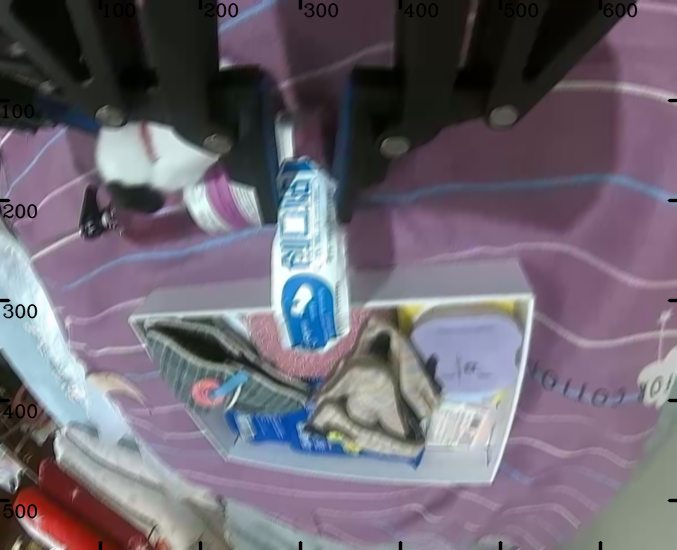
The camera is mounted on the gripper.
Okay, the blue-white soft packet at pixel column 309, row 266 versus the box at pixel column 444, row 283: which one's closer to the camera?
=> the blue-white soft packet
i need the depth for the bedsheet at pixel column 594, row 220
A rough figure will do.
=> 13 cm
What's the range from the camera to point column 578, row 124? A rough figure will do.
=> 12 cm
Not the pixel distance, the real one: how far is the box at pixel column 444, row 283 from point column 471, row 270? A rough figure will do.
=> 2 cm
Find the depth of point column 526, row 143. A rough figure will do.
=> 13 cm
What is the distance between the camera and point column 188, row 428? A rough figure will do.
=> 34 cm
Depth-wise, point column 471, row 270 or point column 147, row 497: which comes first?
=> point column 471, row 270
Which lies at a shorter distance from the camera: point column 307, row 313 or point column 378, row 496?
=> point column 307, row 313
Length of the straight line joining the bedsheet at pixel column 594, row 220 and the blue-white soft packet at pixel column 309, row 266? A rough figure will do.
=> 13 cm
